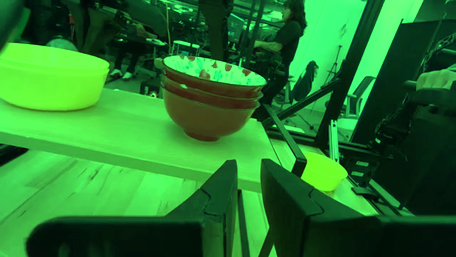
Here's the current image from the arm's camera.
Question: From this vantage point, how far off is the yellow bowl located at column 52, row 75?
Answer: 0.24 metres, roughly.

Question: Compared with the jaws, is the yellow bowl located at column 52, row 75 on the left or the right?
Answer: I'd say left.

